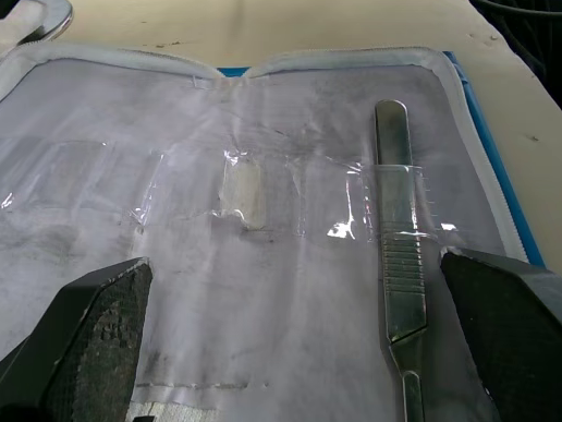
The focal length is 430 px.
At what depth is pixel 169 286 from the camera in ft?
0.33

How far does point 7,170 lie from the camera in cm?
13.0

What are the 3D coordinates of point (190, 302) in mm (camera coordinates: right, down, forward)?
(-21, 21, 98)

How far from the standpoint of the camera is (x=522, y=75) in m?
0.17

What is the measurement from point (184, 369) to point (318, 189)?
6.3cm

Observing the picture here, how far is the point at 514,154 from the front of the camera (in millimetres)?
141

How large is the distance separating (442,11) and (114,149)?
7.13 inches

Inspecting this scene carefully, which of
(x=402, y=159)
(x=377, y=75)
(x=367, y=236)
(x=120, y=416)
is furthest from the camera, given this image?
(x=377, y=75)

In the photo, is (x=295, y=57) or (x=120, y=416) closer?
(x=120, y=416)

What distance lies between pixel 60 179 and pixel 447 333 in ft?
0.38

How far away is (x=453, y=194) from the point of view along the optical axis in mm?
123

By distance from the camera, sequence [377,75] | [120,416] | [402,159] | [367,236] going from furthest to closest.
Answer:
[377,75]
[402,159]
[367,236]
[120,416]

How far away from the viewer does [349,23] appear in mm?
220

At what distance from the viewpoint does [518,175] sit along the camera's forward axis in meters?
0.14

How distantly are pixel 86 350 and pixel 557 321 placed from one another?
0.233 ft

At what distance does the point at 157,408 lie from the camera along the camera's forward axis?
0.274ft

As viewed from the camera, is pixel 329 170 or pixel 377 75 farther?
pixel 377 75

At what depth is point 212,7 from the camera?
0.25m

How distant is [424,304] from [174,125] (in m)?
0.10

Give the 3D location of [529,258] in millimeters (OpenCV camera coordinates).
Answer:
(63, 12, 110)

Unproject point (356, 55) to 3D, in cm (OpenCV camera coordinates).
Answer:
(3.0, -6.3, 17.6)

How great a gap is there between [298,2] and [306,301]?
202 mm

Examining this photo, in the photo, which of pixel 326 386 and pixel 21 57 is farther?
pixel 21 57
